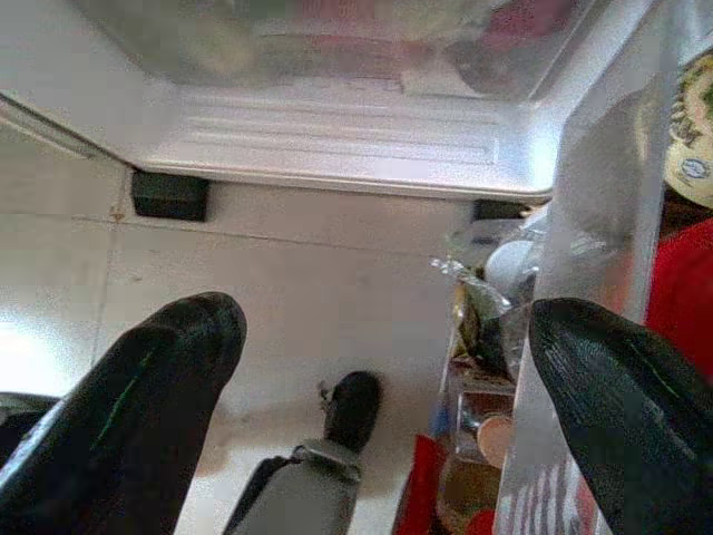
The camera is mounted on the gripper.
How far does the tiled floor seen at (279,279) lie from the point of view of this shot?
0.720 metres
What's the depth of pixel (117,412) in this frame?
0.061 metres
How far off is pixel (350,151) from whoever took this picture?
0.628 metres
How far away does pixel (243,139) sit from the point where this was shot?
0.656 metres
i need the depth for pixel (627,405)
0.070 metres
